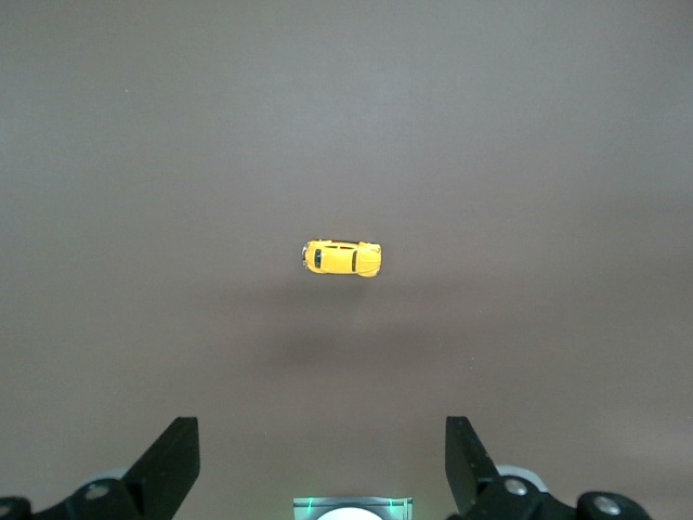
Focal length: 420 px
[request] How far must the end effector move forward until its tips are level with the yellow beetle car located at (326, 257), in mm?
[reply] 410mm
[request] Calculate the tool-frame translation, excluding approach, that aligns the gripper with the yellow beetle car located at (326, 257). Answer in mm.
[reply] 22mm to the left, then 37mm up
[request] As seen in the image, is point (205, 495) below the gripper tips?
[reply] yes
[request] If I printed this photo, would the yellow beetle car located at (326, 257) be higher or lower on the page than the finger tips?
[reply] higher
